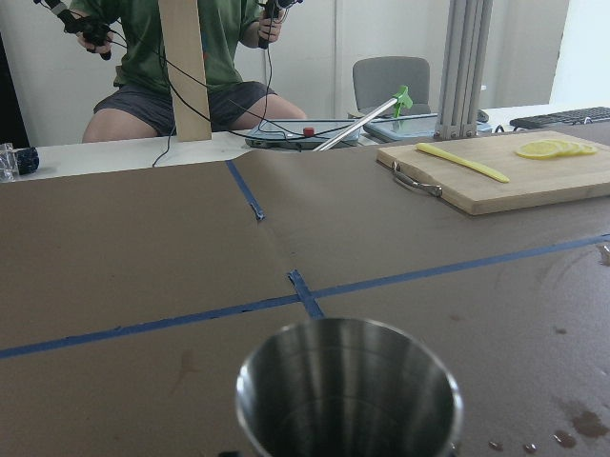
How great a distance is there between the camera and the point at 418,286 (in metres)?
0.350

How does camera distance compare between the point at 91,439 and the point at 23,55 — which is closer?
the point at 91,439

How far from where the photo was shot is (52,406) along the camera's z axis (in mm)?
247

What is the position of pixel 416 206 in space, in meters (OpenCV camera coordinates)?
(0.124, -0.028, 0.498)

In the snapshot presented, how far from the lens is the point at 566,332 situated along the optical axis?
0.964 feet

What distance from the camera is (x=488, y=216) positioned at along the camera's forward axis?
1.539 ft

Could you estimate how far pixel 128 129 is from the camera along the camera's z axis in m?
1.335

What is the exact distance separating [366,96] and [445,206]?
1969mm

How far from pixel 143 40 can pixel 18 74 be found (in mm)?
1097

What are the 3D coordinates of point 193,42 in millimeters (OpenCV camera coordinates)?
(-292, -492, 1153)

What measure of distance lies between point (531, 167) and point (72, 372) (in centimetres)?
54.9

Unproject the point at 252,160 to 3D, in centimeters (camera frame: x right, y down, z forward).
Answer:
(-8.1, -10.8, 67.4)

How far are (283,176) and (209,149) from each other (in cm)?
61.0

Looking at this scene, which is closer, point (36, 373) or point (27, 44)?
point (36, 373)

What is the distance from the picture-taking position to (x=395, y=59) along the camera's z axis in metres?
2.330

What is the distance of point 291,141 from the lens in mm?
1122

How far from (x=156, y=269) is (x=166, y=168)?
0.991ft

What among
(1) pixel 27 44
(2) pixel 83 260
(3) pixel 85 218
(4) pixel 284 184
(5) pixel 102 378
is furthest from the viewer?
(1) pixel 27 44

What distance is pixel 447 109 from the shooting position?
74.0 cm

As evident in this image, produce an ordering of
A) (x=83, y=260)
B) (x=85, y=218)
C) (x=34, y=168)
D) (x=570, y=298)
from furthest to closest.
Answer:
(x=34, y=168), (x=85, y=218), (x=83, y=260), (x=570, y=298)

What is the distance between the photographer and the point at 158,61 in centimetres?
148.1

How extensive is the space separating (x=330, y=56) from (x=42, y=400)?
2.638m

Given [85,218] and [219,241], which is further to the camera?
[85,218]
